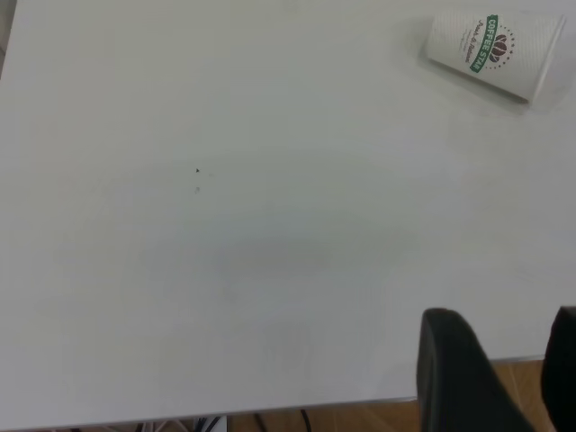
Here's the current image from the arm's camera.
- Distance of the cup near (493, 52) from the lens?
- The cup near (493, 52) sits about 0.55 metres away.
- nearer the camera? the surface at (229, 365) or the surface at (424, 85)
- The surface at (229, 365), by the look of it.
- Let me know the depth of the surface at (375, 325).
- 0.49 metres from the camera.
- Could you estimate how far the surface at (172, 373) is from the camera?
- Estimated at 0.47 metres.
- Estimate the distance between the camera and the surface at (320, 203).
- Looks like 0.54 metres.
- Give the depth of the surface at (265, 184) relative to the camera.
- Approximately 0.55 metres.
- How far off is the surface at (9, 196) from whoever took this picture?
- I'd estimate 0.56 metres.
